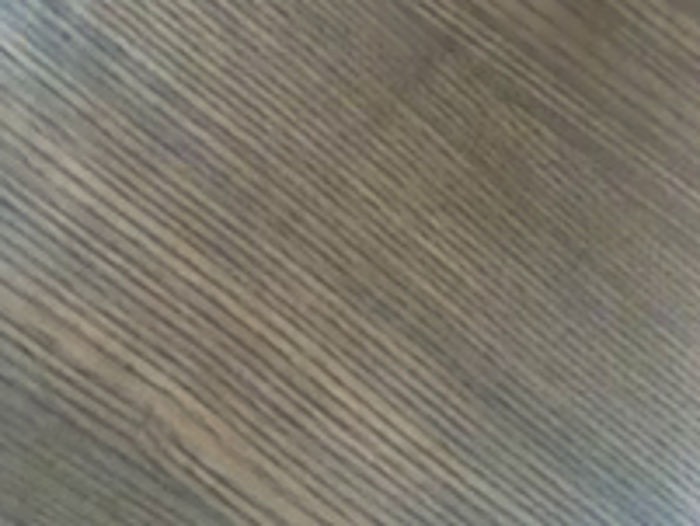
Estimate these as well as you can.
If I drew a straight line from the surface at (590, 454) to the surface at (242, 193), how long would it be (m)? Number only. 0.090
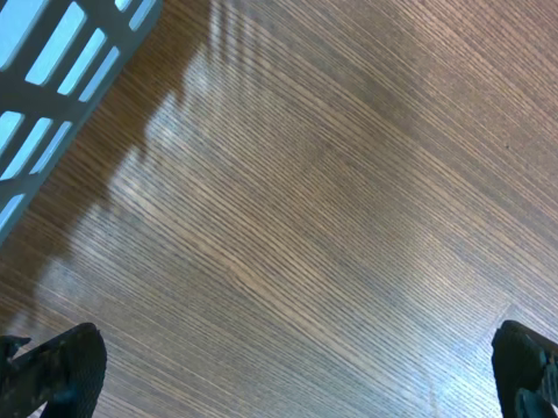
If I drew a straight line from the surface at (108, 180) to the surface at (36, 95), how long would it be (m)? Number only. 0.094
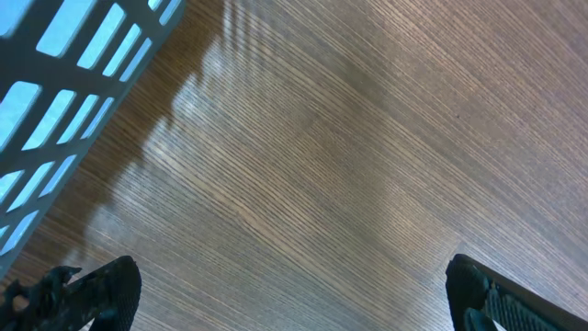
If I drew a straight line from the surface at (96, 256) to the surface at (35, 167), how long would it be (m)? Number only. 0.110
